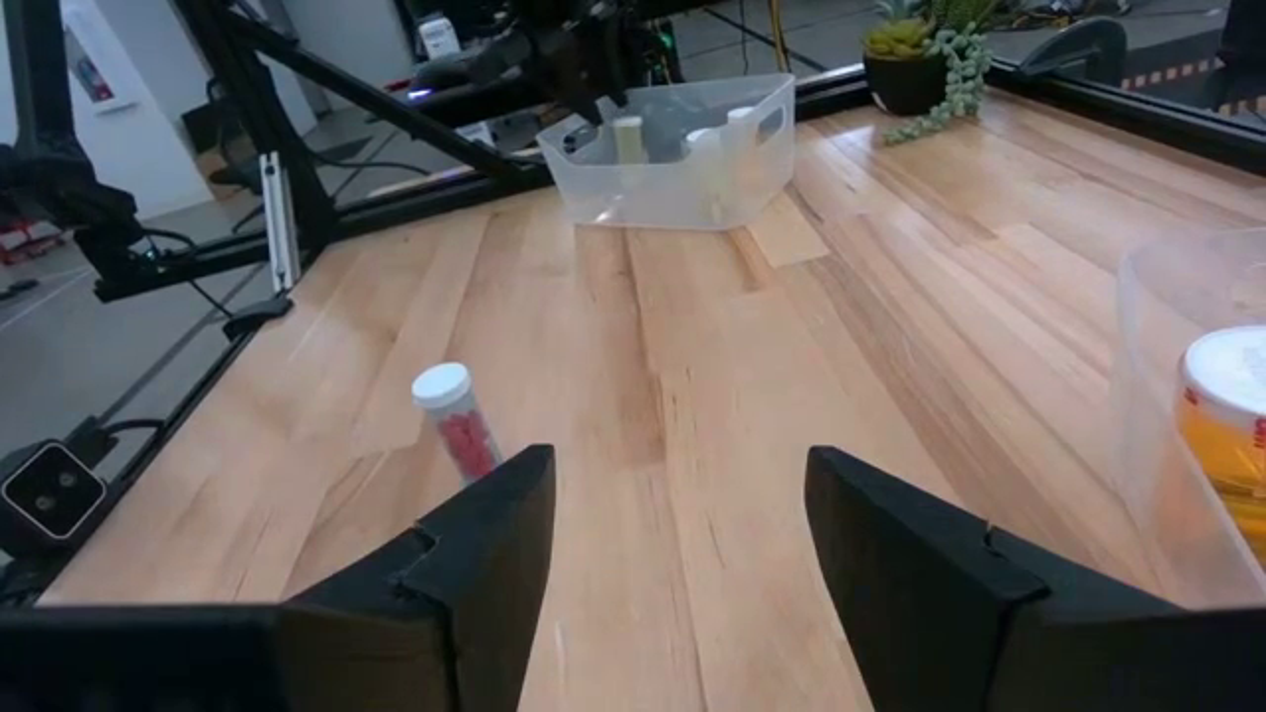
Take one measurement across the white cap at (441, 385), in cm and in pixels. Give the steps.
True span ≈ 2.5 cm
Endpoints: (414, 396), (468, 375)
Span in pixels = √((468 - 414)² + (396 - 375)²) = 58 px
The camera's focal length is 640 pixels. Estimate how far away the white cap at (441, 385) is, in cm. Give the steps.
Depth = focal length × true span / span in pixels = 640 × 2.5 / 58 = 27.6 cm
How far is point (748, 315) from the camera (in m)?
0.390
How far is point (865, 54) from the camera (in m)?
0.619
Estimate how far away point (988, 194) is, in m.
0.449
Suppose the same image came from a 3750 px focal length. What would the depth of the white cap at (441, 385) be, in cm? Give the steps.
Depth = focal length × true span / span in pixels = 3750 × 2.5 / 58 = 161.6 cm
